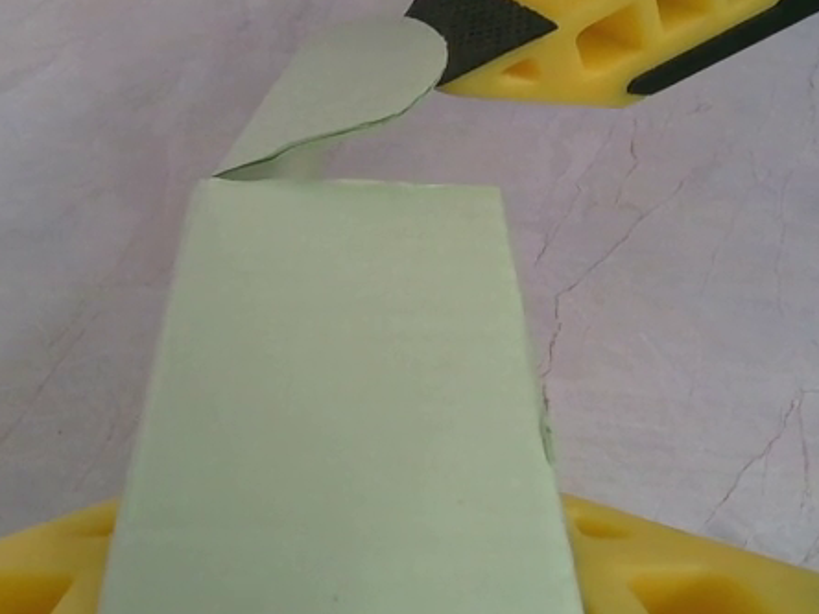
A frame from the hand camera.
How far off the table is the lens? 0.215 m.
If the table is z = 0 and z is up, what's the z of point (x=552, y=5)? 0.157 m.
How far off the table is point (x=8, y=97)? 0.000 m.
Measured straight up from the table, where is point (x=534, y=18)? 0.156 m.
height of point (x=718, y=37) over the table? 0.150 m.
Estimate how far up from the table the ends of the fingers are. 0.121 m.
